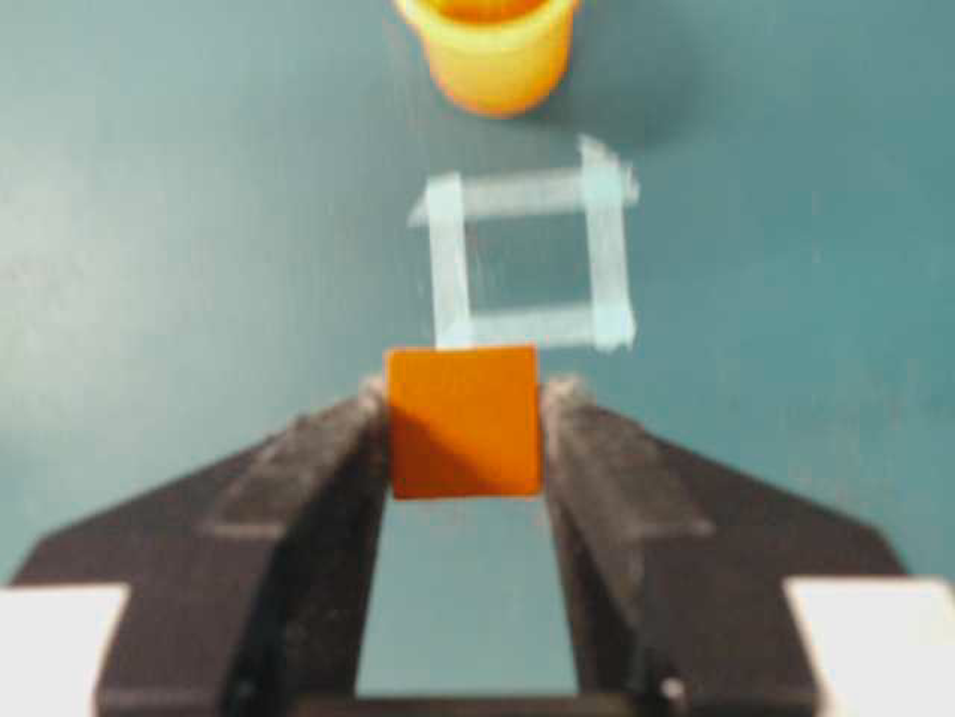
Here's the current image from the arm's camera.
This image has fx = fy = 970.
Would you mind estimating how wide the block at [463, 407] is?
About 2.3 cm.
